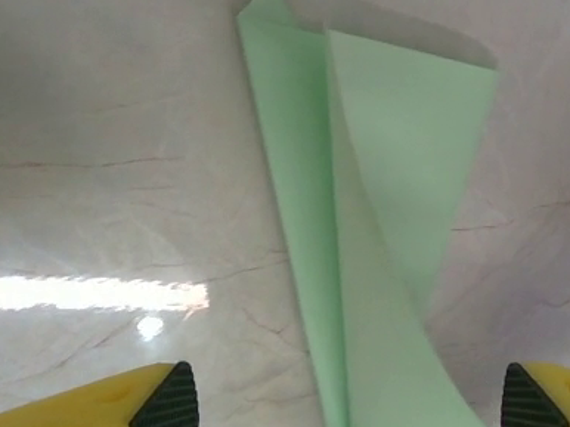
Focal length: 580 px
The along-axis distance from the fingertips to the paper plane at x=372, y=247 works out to 0.068 m.
